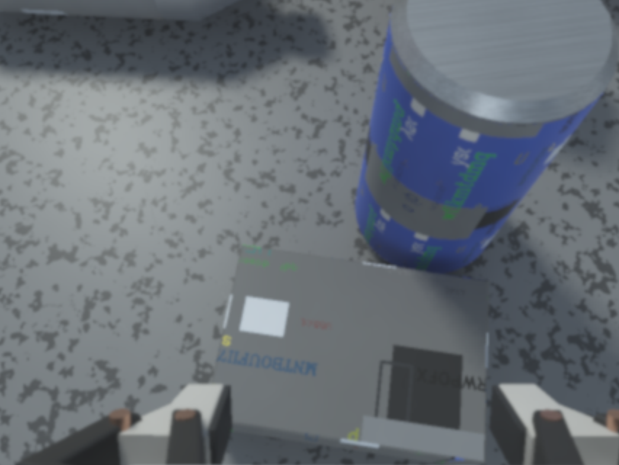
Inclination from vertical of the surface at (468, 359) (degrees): 90
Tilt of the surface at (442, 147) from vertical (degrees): 0
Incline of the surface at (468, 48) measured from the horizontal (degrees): 0
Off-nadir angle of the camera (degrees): 25
